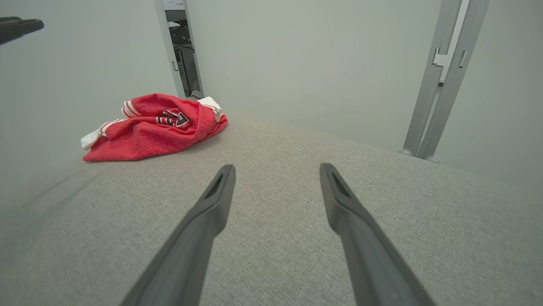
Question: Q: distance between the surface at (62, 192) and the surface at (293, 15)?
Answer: 71.1 cm

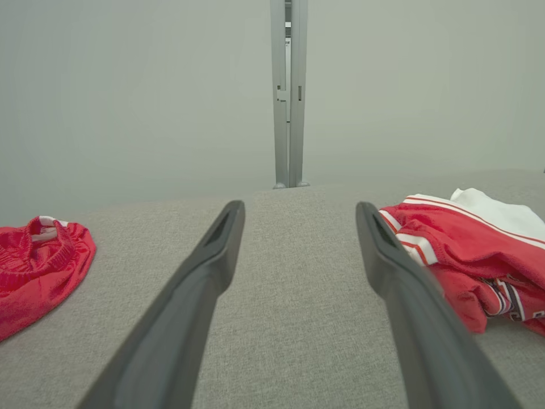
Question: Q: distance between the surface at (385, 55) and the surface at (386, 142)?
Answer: 23.4 cm

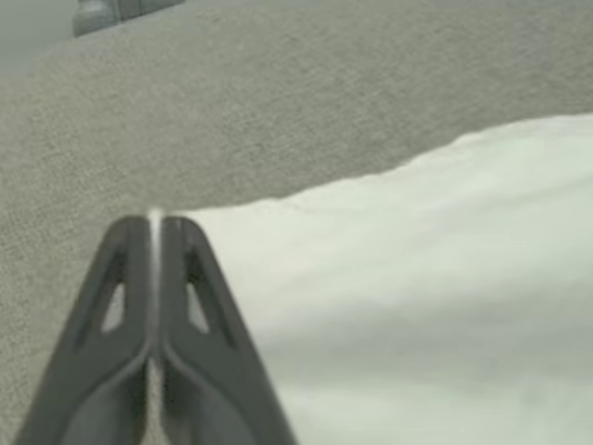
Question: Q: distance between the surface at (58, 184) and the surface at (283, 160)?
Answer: 8.3 cm

